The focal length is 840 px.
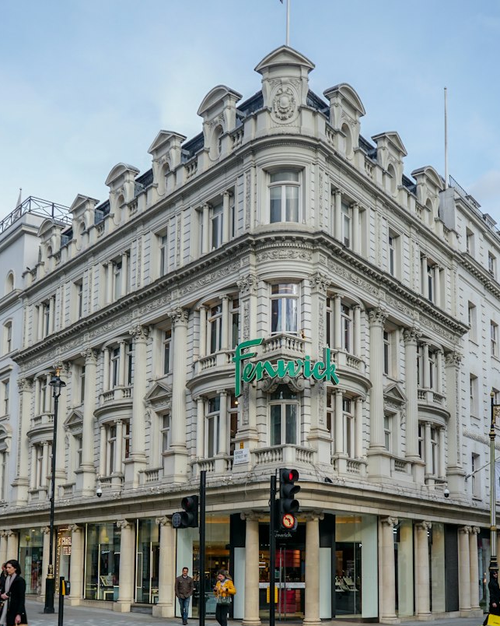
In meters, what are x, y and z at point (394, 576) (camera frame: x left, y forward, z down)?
(-5.58, 31.73, 10.16)

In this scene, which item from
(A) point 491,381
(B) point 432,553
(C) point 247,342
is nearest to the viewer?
(C) point 247,342

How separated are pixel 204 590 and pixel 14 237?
114 feet

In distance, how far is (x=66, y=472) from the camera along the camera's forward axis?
40.4 m

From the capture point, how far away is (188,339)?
33.6m

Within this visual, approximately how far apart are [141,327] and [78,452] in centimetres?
813

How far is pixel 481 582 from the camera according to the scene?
1529 inches

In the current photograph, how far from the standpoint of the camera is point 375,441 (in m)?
31.2

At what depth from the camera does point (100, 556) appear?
1450 inches

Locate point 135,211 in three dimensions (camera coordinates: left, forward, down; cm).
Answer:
(515, 3879, -456)

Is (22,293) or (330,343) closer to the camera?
(330,343)

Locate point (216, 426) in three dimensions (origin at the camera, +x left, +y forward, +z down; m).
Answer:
(1.25, 31.30, 4.22)

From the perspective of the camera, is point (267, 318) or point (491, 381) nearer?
point (267, 318)

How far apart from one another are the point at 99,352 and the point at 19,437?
9.14 metres

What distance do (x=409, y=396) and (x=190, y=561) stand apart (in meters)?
11.1

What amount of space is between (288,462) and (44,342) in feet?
68.2

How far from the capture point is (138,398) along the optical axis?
35.4 m

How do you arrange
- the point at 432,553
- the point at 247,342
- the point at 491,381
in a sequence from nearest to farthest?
1. the point at 247,342
2. the point at 432,553
3. the point at 491,381

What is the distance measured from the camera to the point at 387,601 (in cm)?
3023

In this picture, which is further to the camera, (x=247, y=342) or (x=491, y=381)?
(x=491, y=381)

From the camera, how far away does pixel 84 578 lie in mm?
37956

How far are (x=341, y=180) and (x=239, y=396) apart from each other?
9.53 metres

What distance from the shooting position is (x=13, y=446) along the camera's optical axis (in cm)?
4584
